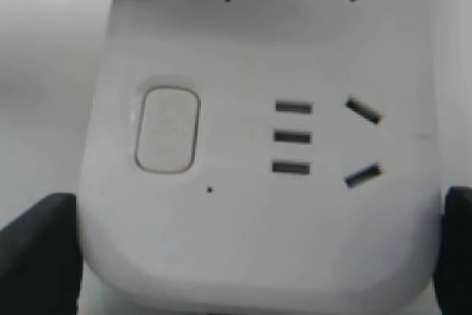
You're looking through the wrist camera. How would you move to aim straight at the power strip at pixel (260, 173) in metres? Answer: left by 0.000m, then up by 0.022m
